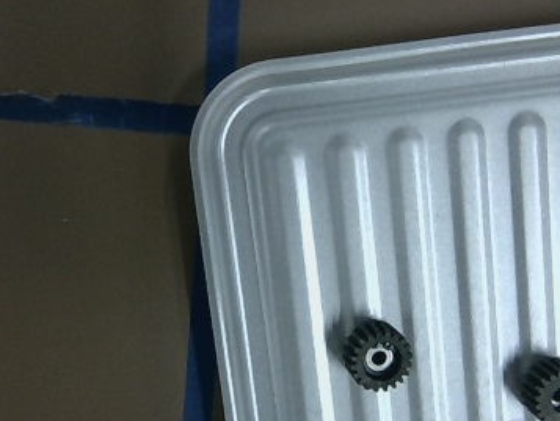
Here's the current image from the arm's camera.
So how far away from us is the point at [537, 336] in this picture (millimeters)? It's roughly 255 millimeters from the lens.
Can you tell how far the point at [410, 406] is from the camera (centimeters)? I'd say 25.7 centimeters.
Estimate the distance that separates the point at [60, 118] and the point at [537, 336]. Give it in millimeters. Roughly 179 millimeters.
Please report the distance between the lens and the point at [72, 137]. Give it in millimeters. 240 millimeters.
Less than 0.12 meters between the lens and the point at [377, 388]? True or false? False.
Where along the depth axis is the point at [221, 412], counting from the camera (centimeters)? I'd estimate 25.6 centimeters.
